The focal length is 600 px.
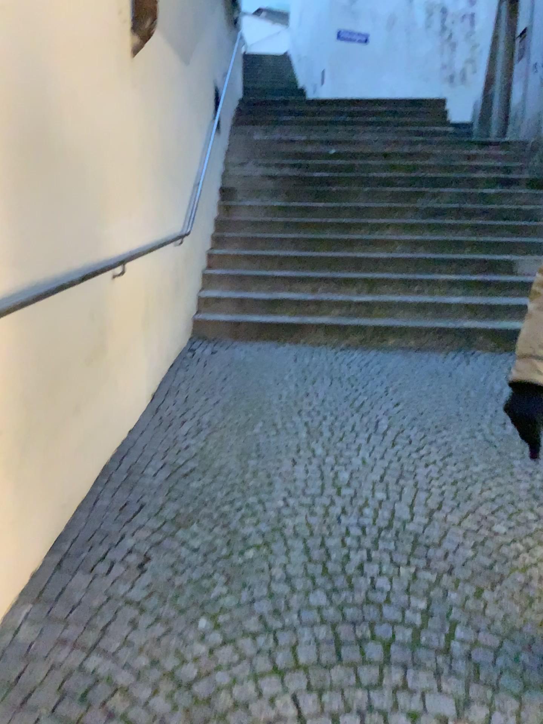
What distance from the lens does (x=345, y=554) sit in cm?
202

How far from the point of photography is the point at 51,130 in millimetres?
1816

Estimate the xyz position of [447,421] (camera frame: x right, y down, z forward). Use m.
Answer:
(0.93, 0.36, 3.18)

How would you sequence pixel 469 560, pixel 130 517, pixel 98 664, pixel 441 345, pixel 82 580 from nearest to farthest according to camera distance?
pixel 98 664, pixel 82 580, pixel 469 560, pixel 130 517, pixel 441 345

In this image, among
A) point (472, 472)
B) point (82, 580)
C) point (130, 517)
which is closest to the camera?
point (82, 580)

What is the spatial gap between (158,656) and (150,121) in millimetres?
2457

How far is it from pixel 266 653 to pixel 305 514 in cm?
72

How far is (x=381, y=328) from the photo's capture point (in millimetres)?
4781

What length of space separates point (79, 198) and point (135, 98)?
948 millimetres

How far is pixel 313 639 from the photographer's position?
162 centimetres

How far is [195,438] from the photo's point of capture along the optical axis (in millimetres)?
2850

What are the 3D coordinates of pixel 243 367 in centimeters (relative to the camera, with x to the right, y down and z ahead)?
(-18, 9, 396)

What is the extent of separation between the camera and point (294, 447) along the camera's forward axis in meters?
2.82

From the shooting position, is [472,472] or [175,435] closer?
[472,472]

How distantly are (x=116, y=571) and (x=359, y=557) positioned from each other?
79cm

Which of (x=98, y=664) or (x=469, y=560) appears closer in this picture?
(x=98, y=664)

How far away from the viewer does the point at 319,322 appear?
4801 mm

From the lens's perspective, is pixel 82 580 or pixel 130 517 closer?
pixel 82 580

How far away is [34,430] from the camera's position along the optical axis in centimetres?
176

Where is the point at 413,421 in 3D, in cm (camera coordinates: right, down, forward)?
(75, 35, 316)

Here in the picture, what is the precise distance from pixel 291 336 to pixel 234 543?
273 centimetres

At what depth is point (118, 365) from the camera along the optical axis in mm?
2643

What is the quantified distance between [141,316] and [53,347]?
3.71 feet
